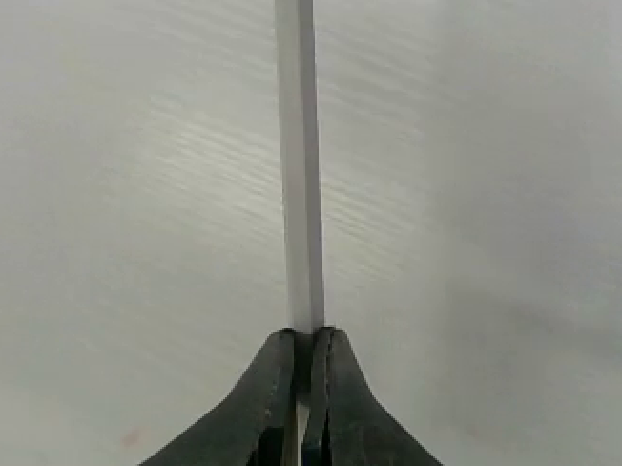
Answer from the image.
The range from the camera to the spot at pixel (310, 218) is 21 cm.
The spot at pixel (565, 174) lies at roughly 18 cm from the camera.
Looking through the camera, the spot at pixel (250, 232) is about 22 cm away.
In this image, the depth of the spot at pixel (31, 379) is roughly 26 cm.
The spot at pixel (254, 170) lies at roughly 21 cm from the camera.
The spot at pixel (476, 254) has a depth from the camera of 19 cm.
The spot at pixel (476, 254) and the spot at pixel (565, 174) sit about 3 cm from each other.
